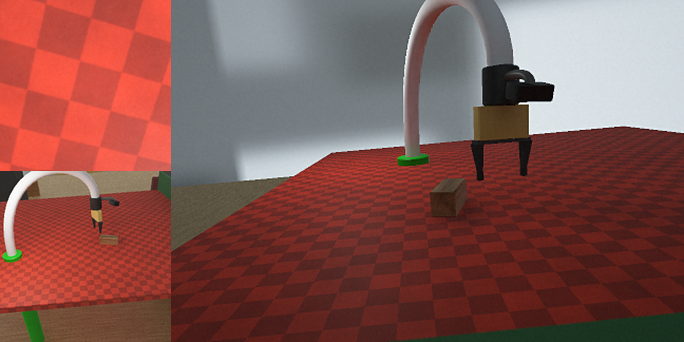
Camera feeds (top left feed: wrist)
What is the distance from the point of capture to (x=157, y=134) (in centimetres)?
16.5

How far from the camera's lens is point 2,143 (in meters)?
0.182

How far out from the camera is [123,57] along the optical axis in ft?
0.505

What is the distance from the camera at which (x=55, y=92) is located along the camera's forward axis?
6.58 inches

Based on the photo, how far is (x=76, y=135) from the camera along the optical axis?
6.84 inches

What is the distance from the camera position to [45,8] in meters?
0.153

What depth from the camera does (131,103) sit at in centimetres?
16.2

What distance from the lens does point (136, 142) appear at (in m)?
0.169

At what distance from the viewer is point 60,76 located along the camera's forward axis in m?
0.163
